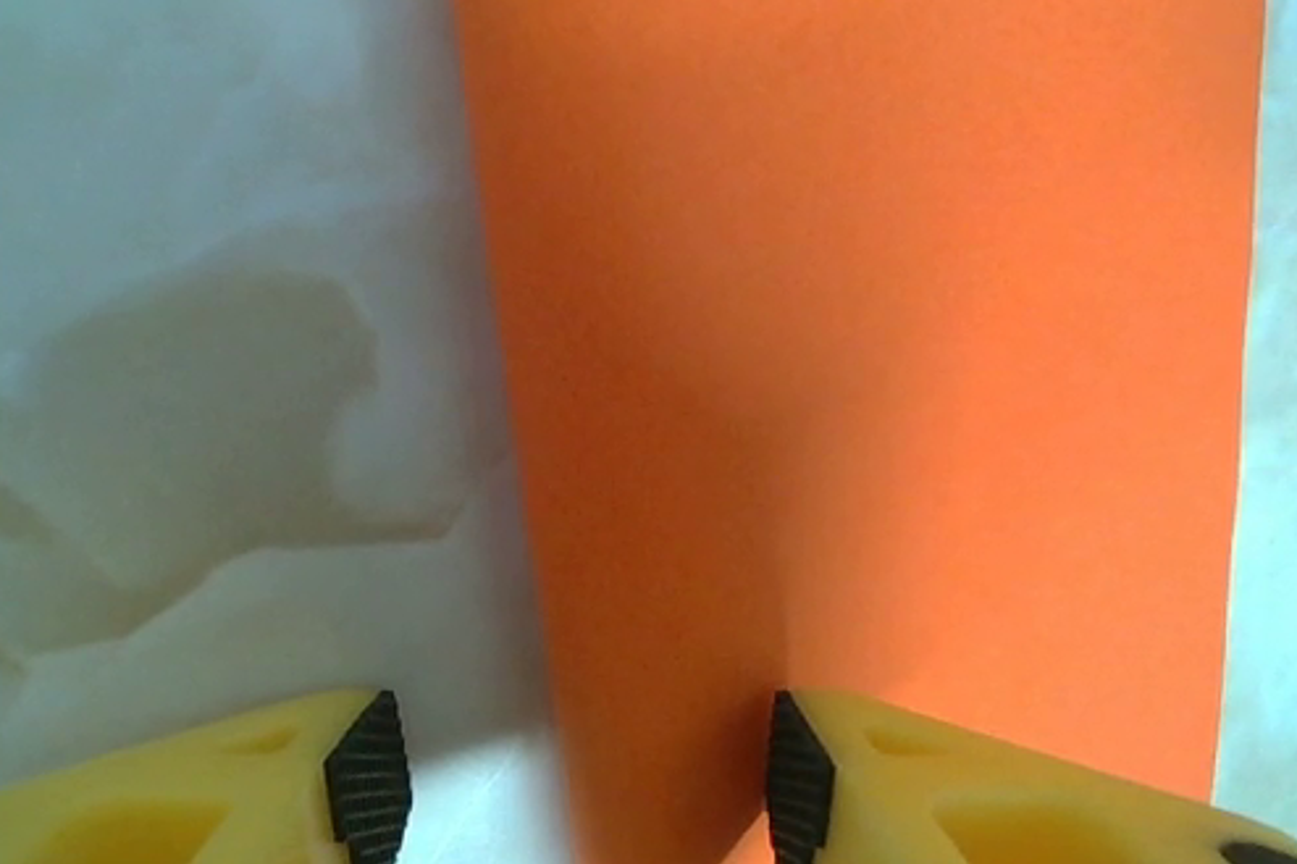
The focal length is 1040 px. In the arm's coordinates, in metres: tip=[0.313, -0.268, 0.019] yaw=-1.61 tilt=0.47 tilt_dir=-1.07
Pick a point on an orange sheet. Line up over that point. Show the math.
Orange sheet: pixel (862, 19)
Spot straight below the gripper: (562, 710)
Gap right in the picture ≈ 0.028 m
Gap up in the picture ≈ 0.063 m
Picture right, in the arm's axes = (cos(yaw), sin(yaw)) = (cos(-1.61), sin(-1.61)) = (-0.039, -0.999)
Picture up, in the arm's axes = (-sin(yaw), cos(yaw)) = (0.999, -0.039)
Move = gap right × picture right + gap up × picture up = 0.028 × (-0.039, -0.999) + 0.063 × (0.999, -0.039) = (0.062, -0.030) m
Goal = tip + move = (0.313, -0.268) + (0.062, -0.030) = (0.375, -0.298) m
Distance to move = √(0.062² + (-0.030)²) = 0.069 m
Lined up before moving (within 0.02 m)? 0.069 ≥ 0.02, so no
